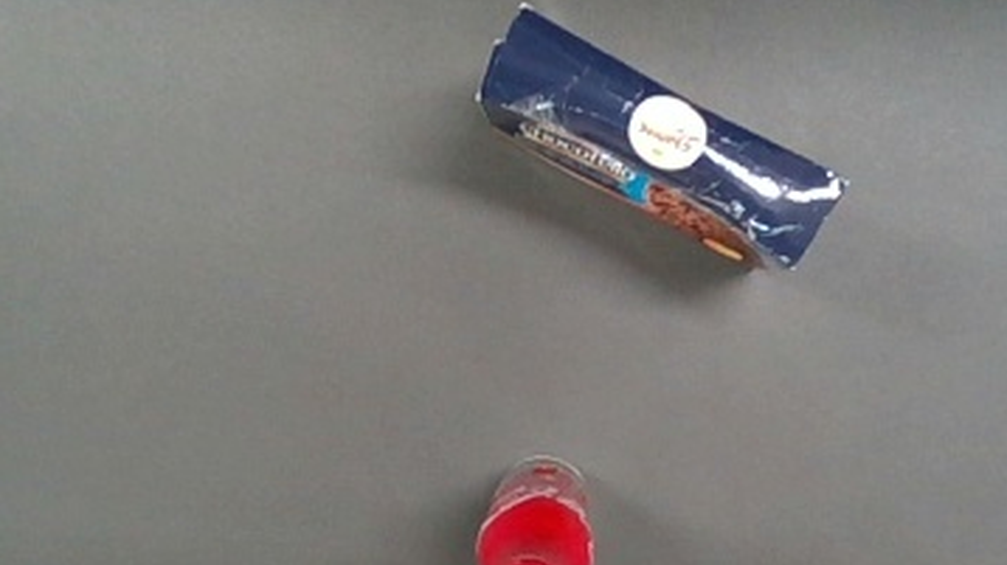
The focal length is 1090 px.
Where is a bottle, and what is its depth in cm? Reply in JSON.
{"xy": [538, 527], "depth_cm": 45.5}
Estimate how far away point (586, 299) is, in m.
0.58
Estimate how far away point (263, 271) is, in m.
0.58
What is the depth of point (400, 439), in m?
0.59
